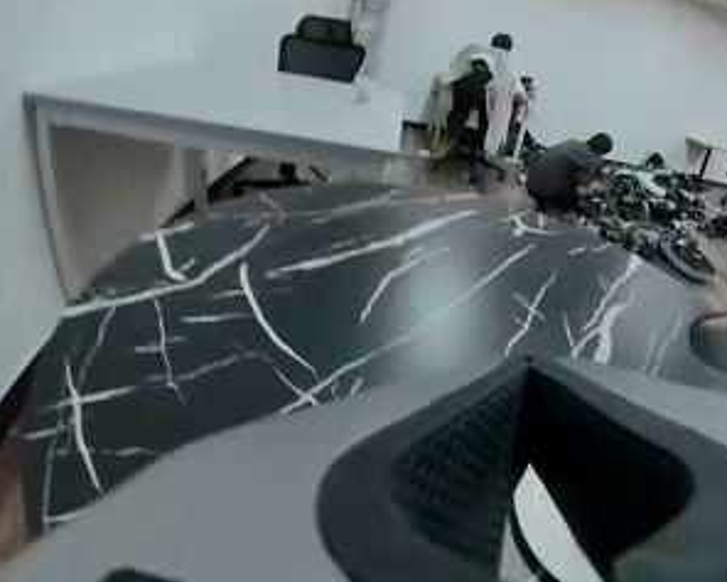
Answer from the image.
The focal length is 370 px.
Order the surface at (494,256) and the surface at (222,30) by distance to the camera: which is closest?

the surface at (494,256)

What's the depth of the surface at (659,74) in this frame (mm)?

3143mm

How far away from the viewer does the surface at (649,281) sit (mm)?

475mm

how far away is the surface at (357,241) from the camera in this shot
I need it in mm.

527mm

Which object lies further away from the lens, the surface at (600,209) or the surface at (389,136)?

the surface at (600,209)

